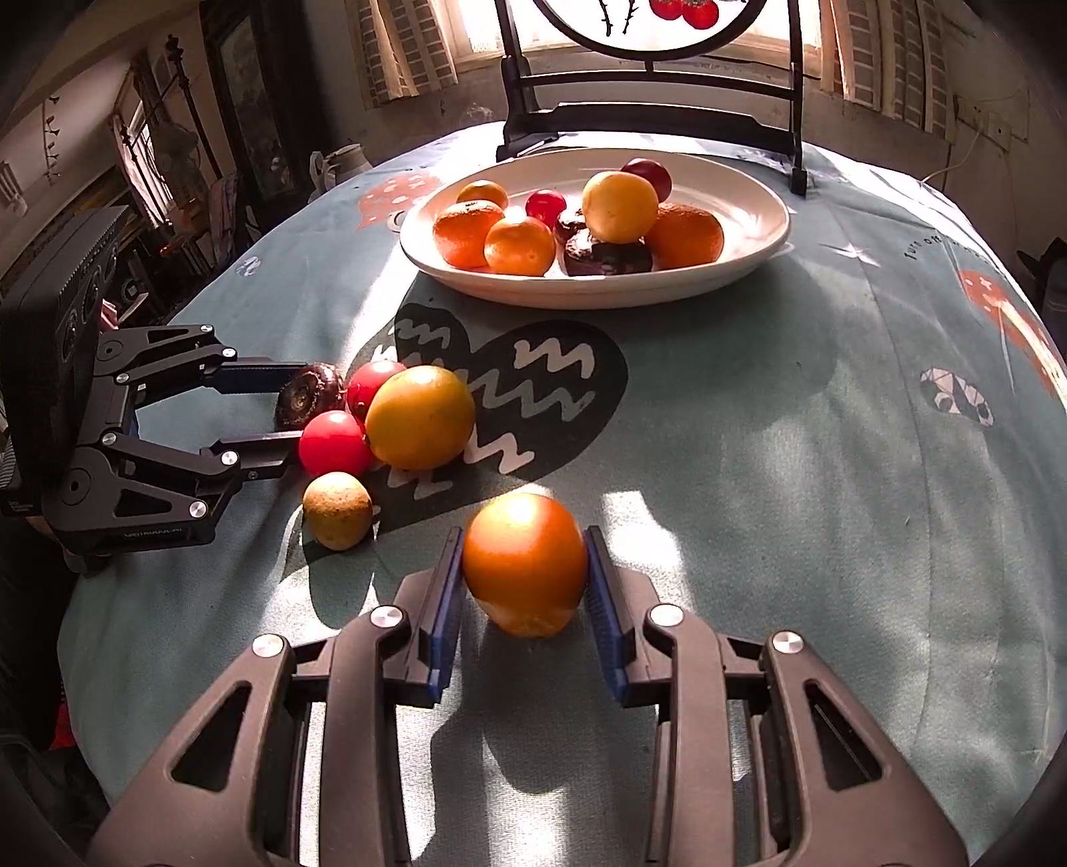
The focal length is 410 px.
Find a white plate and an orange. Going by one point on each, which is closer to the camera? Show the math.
White plate: pixel (753, 218), depth ≈ 21.8 cm
Orange: pixel (524, 549), depth ≈ 10.0 cm
Comparison: 10.0 < 21.8
Closer: orange
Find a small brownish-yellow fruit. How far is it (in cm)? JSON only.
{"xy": [339, 513], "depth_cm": 13.2}
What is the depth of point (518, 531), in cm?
10.2
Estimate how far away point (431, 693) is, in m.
0.065
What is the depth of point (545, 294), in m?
0.169
